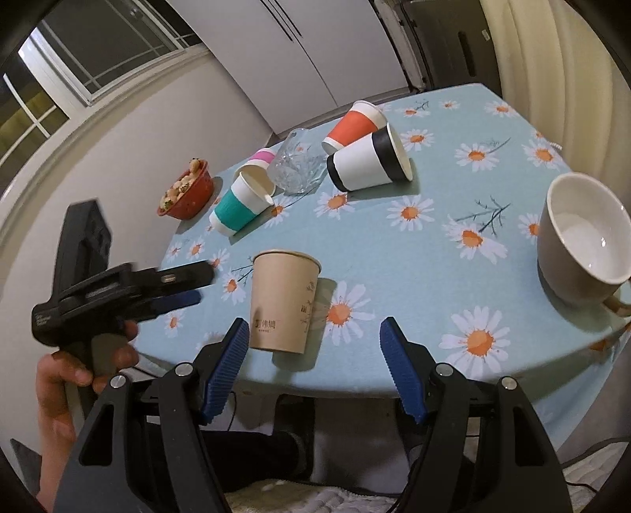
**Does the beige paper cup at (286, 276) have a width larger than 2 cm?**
yes

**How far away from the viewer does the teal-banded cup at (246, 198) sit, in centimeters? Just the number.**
33.9

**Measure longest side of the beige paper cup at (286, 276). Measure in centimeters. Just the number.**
8.6

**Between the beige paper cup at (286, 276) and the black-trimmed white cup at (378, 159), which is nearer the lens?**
beige paper cup

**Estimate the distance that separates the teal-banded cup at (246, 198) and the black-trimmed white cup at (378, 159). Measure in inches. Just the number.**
7.7

